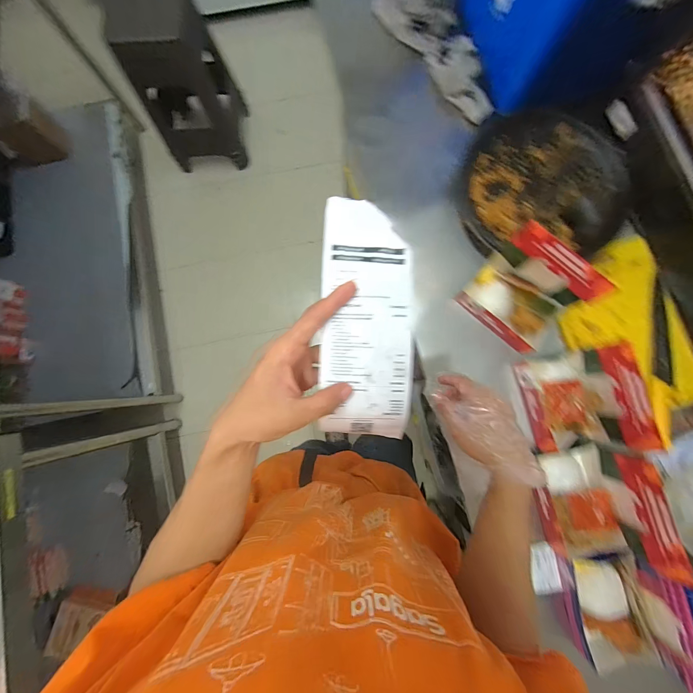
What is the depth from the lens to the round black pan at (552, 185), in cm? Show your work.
Edge pixels: (453, 192), (631, 192)
Actual size parallel to the image plane ≈ 38.3 cm
Size in the image = 631 - 453 = 178 px
Focal length ≈ 300 px
Distance = focal length * actual size / size in the image = 300 * 38.3 / 178 = 64.6 cm
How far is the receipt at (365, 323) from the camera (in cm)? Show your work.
Edge pixels: (367, 202), (358, 435)
Actual size parallel to the image plane ≈ 20.9 cm
Size in the image = sqrt((367 - 358)^2 + (435 - 202)^2) = 233 px
Distance = focal length * actual size / size in the image = 300 * 20.9 / 233 = 26.9 cm
